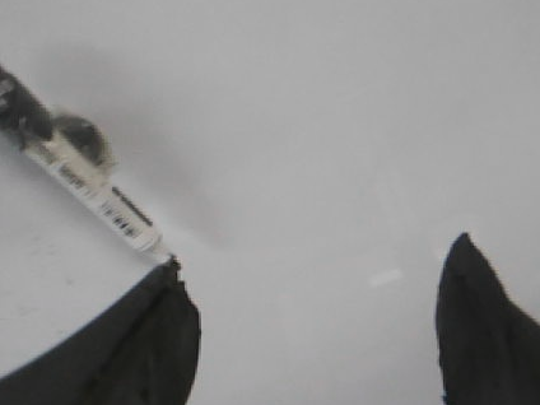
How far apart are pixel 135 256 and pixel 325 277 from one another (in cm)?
10.6

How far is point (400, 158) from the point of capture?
344 mm

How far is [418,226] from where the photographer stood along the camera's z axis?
36.2cm

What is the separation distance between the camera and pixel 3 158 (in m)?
0.307

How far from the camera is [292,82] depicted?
1.034ft

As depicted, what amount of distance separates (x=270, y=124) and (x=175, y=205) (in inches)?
2.55

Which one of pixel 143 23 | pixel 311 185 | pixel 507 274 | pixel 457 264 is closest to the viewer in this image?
pixel 457 264

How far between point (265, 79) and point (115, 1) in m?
0.078

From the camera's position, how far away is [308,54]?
1.021 feet

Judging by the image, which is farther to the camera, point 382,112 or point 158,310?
point 382,112

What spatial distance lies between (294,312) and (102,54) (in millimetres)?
176

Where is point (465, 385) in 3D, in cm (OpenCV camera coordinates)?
(3.1, 2.9, 10.0)

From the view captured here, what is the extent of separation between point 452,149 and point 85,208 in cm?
19.9

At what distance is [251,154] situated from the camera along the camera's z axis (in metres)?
0.326

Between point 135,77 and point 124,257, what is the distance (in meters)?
0.095

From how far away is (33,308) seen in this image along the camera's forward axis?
336 mm

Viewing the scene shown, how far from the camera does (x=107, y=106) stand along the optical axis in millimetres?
305

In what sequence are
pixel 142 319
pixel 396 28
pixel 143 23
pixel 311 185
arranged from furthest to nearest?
pixel 311 185 > pixel 396 28 > pixel 143 23 > pixel 142 319

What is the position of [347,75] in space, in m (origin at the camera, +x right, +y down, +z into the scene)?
(0.040, -0.065, 0.319)

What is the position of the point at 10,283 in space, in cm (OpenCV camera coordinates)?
(-12.9, 4.0, 33.0)

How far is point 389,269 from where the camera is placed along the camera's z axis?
36.9 cm

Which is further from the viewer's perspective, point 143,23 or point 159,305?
point 143,23
